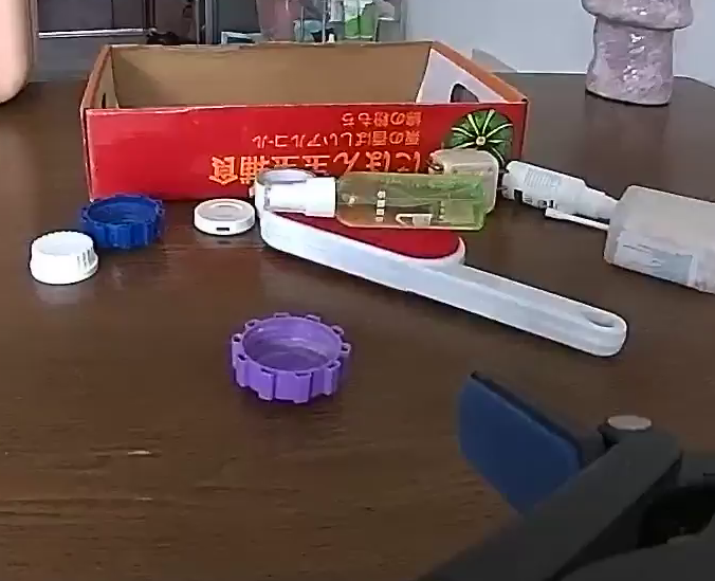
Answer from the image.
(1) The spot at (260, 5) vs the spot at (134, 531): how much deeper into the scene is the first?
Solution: 274.0cm
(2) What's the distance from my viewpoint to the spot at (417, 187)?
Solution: 45.7cm
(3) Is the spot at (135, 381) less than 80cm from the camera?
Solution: yes
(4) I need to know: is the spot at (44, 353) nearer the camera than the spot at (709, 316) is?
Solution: yes
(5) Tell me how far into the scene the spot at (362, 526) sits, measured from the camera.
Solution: 30.1cm
